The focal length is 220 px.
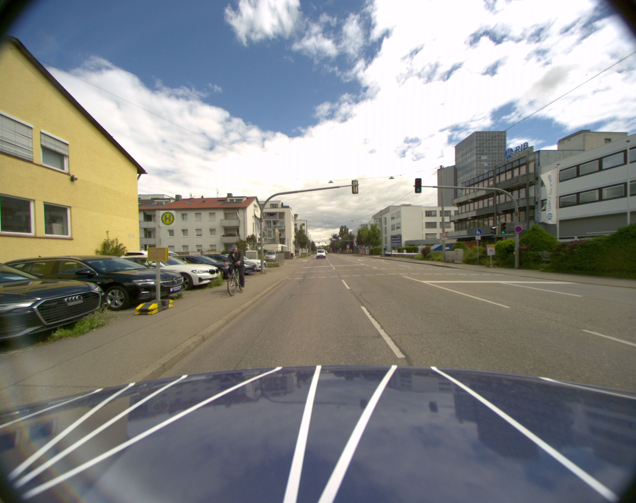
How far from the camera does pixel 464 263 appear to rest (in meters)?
21.0

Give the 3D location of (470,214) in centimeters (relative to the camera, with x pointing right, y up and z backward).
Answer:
(3063, 792, -4508)

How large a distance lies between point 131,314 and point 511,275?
61.0 ft

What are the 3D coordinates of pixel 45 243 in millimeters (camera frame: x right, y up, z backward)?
(-12935, 511, -10567)

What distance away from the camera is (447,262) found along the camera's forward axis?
2319 centimetres

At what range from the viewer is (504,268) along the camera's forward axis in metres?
16.3

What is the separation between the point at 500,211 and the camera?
38.1 m

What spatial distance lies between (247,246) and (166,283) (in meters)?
25.5

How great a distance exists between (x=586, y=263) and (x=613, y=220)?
2553 cm

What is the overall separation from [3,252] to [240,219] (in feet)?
94.8

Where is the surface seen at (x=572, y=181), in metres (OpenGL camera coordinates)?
(32.98, 9.36, -29.09)

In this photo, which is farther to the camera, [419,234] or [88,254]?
[419,234]

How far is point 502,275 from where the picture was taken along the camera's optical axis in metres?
13.9

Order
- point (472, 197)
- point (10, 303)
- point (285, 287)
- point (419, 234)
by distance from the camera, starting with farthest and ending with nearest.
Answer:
point (419, 234), point (472, 197), point (285, 287), point (10, 303)

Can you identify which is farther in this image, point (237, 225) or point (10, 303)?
point (237, 225)

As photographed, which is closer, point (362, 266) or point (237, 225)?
point (362, 266)

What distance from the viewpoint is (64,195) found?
11.4 meters

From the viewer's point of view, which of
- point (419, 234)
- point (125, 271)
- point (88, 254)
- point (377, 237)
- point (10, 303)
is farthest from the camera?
point (419, 234)

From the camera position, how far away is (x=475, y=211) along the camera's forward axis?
4402 centimetres

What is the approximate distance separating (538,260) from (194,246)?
4330cm

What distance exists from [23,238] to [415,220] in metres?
75.0

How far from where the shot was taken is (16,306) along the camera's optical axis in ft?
11.4

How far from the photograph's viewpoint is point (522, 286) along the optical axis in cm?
995
